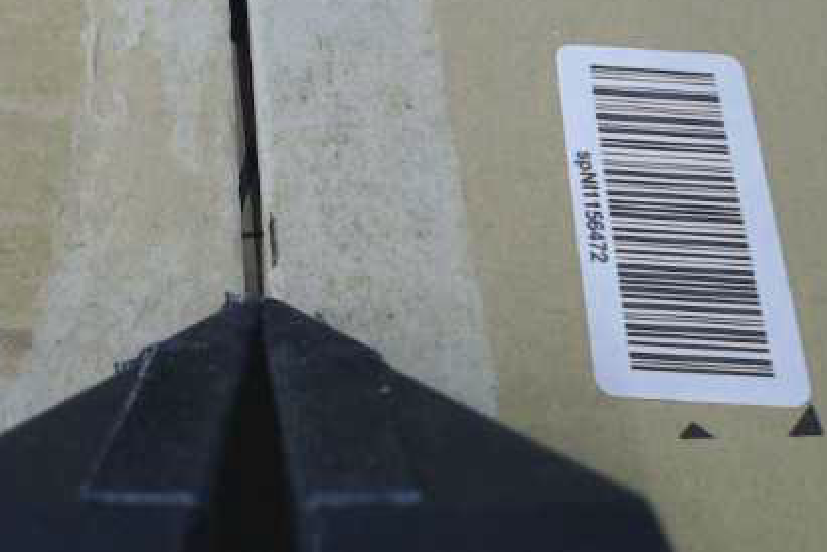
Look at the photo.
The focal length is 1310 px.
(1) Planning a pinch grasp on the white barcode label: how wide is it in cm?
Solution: 3.0 centimeters.
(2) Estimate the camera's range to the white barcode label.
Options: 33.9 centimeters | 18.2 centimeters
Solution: 18.2 centimeters
